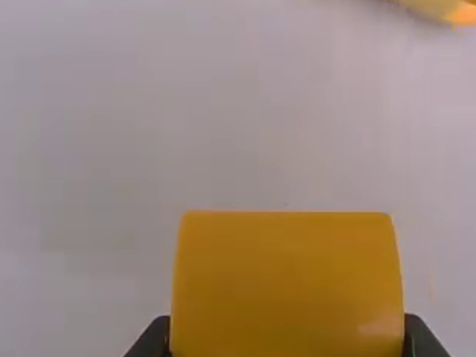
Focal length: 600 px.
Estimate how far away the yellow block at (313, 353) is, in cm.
8.2
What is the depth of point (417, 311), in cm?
16.7
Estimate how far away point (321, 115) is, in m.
0.158
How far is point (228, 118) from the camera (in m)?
0.159
